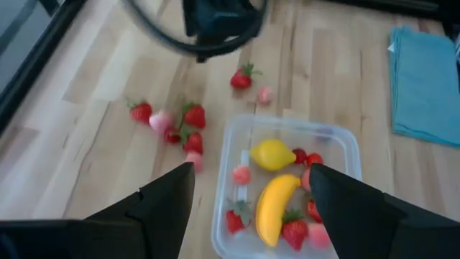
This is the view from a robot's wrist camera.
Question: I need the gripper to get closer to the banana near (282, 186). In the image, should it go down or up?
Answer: down

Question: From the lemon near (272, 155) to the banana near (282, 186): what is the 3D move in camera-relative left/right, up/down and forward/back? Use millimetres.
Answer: right 12, then down 40, then back 9

